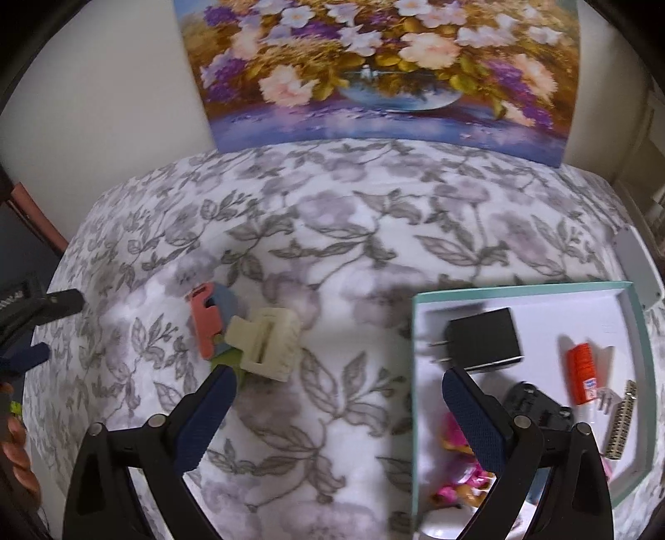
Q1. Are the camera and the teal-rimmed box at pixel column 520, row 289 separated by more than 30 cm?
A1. No.

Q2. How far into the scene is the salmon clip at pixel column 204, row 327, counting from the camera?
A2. Its depth is about 19.6 cm.

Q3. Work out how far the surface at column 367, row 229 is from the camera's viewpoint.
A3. Approximately 24.0 cm.

